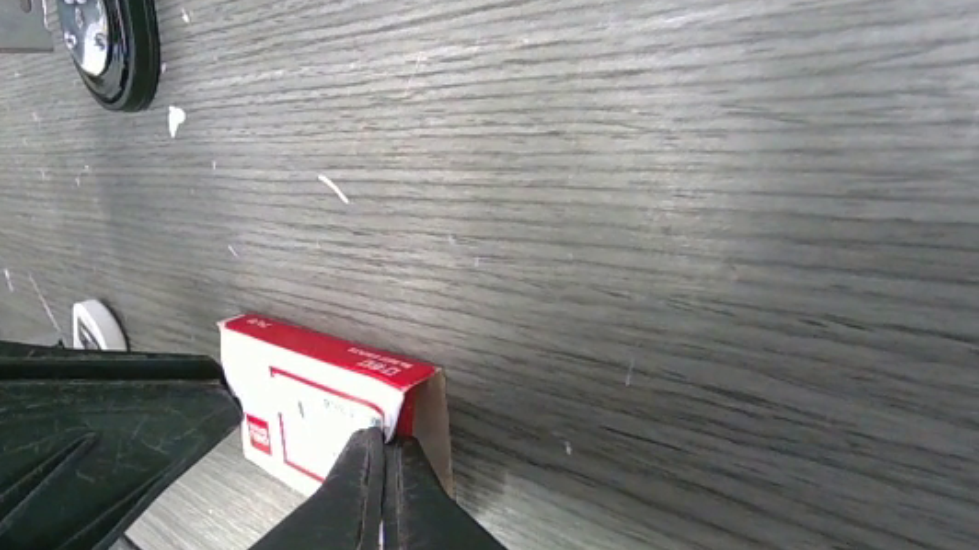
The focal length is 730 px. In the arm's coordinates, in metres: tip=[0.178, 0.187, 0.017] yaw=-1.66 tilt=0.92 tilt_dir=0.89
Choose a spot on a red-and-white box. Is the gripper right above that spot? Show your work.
Red-and-white box: at (308, 387)
Going straight down, the gripper lands at: (415, 435)
Error right in the picture ≈ -0.024 m
Error up in the picture ≈ 0.007 m
Picture right, in the arm's axes = (cos(yaw), sin(yaw)) = (cos(-1.66), sin(-1.66)) = (-0.089, -0.996)
Picture up, in the arm's axes = (-sin(yaw), cos(yaw)) = (0.996, -0.089)
Move = error right · picture right + error up · picture up = -0.024 · (-0.089, -0.996) + 0.007 · (0.996, -0.089) = (0.009, 0.023) m
Target = tip + move = (0.178, 0.187) + (0.009, 0.023) = (0.187, 0.210) m
Distance to move = √(0.009² + 0.023²) = 0.025 m
Lined up (within 0.02 m)? 0.025 ≥ 0.02, so no
